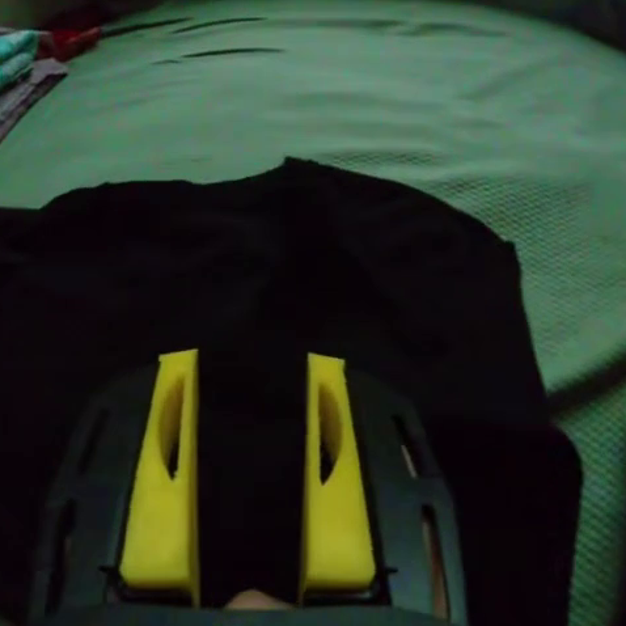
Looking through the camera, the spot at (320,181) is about 33.3cm away.
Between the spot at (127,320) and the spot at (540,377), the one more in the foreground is the spot at (540,377).
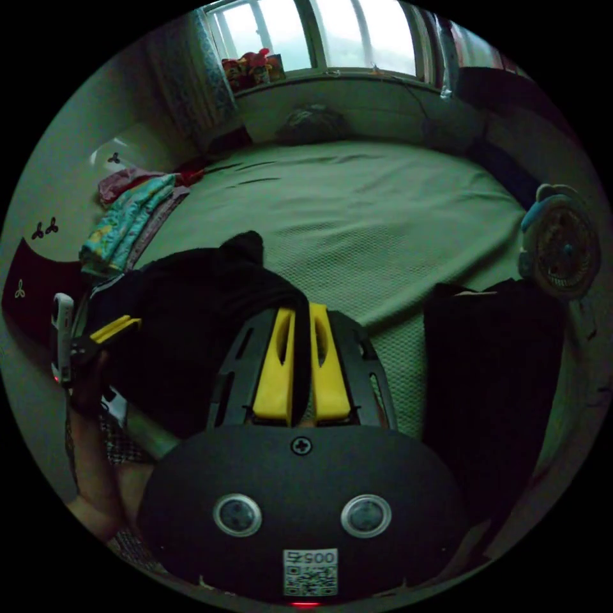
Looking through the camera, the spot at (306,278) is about 33.2cm away.
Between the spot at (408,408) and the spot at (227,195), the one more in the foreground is the spot at (408,408).
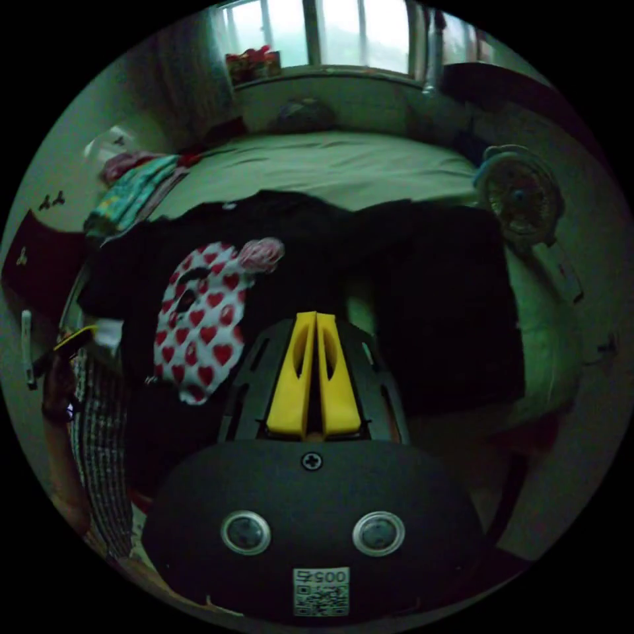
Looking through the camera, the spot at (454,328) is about 19.1cm away.
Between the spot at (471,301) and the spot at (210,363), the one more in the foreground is the spot at (471,301).
